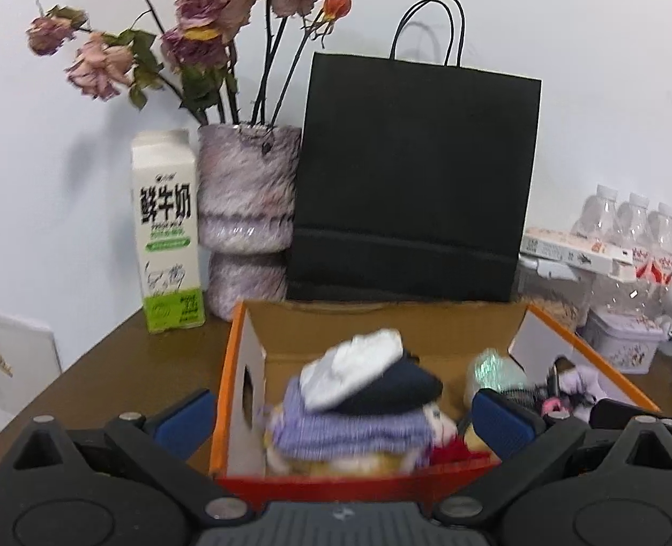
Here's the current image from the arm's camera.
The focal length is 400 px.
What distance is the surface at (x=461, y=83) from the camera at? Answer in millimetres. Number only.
376
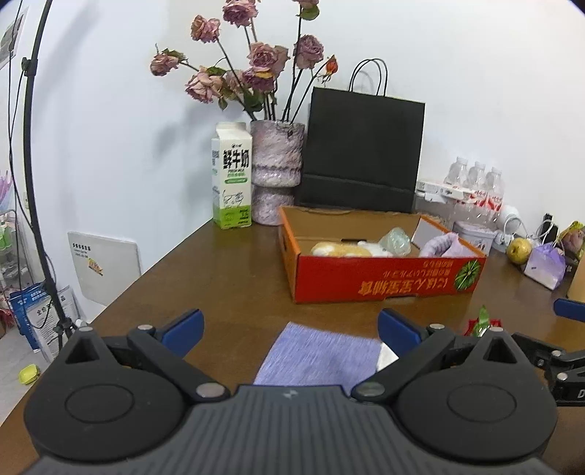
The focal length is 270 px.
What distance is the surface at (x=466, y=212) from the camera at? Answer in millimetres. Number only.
616
